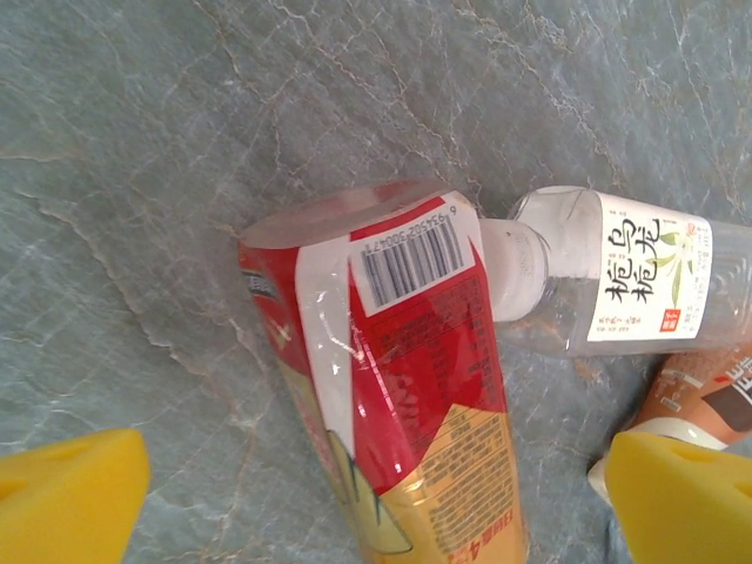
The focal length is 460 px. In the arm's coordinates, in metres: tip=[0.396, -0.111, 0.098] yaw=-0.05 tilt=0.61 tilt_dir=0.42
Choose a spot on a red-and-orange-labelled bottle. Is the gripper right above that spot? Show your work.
Red-and-orange-labelled bottle: at (400, 400)
Going straight down, the gripper lands at: (309, 395)
Error right in the picture ≈ 0.019 m
Error up in the picture ≈ -0.001 m
Picture right, in the arm's axes = (cos(yaw), sin(yaw)) = (cos(-0.05), sin(-0.05)) = (0.999, -0.050)
Picture up, in the arm's axes = (-sin(yaw), cos(yaw)) = (0.050, 0.999)
Move = error right * picture right + error up * picture up = 0.019 * (0.999, -0.050) + (-0.001) * (0.050, 0.999) = (0.019, -0.002) m
New position = tip + move = (0.396, -0.111) + (0.019, -0.002) = (0.415, -0.113) m
Distance to move = sqrt(0.019^2 + (-0.002)^2) = 0.019 m
Lined up (within 0.02 m)? 0.019 < 0.02, so yes
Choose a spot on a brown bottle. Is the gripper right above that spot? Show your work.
Brown bottle: at (693, 388)
Going straight down, the gripper lands at: (309, 395)
Error right in the picture ≈ 0.243 m
Error up in the picture ≈ -0.062 m
Picture right, in the arm's axes = (cos(yaw), sin(yaw)) = (cos(-0.05), sin(-0.05)) = (0.999, -0.050)
Picture up, in the arm's axes = (-sin(yaw), cos(yaw)) = (0.050, 0.999)
Move = error right * picture right + error up * picture up = 0.243 * (0.999, -0.050) + (-0.062) * (0.050, 0.999) = (0.240, -0.074) m
New position = tip + move = (0.396, -0.111) + (0.240, -0.074) = (0.636, -0.185) m
Distance to move = sqrt(0.240^2 + (-0.074)^2) = 0.251 m
Lined up (within 0.02 m)? 0.251 >= 0.02, so no
